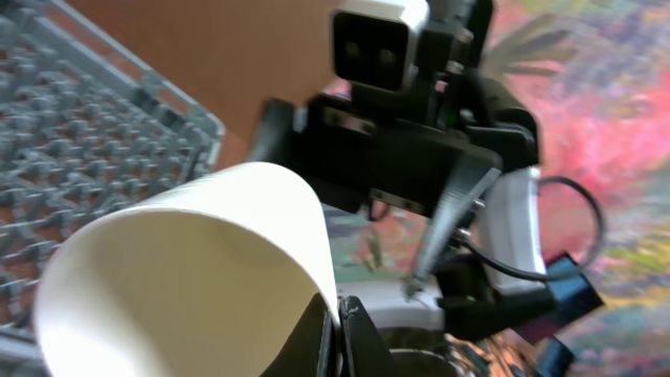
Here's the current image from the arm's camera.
How far from the camera would you say point 50,183 is?
45.1 cm.

How far does point 471,314 lie from the point of view of this shot?
39.1 cm.

In terms of depth, which comes first from the camera: point 112,317 or point 421,139?
Point 112,317.

Give me the range from the camera to point 112,335.
10.8 cm.

I'd like to know which is nearer the camera: point 152,51 or point 36,82.
Point 36,82.

